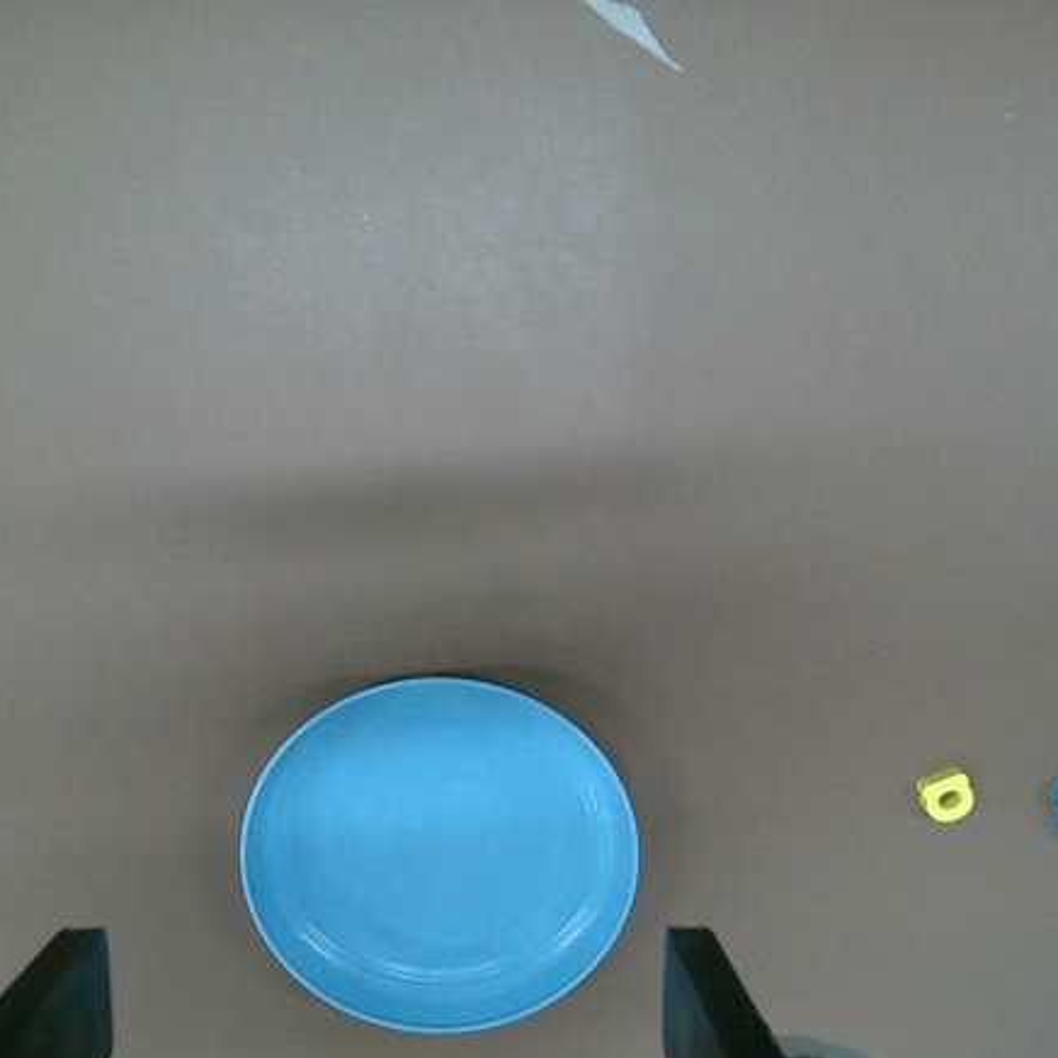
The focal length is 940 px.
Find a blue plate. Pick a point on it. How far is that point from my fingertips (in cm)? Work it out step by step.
Where the fingertips would meet: at (390, 948), depth ≈ 16.4 cm
Blue plate: at (438, 831), depth ≈ 48.3 cm
Forward = object depth - fingertip depth = 48.3 - 16.4 = 31.9 cm
Right of the fingertips ≈ 0.5 cm
Down from the fingertips ≈ 6.0 cm
Distance = sqrt(forward^2 + right^2 + down^2) = sqrt(31.9^2 + 0.5^2 + 6.0^2) = 32.5 cm
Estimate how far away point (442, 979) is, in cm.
49.7
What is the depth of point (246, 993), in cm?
51.3
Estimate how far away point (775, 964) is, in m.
0.510
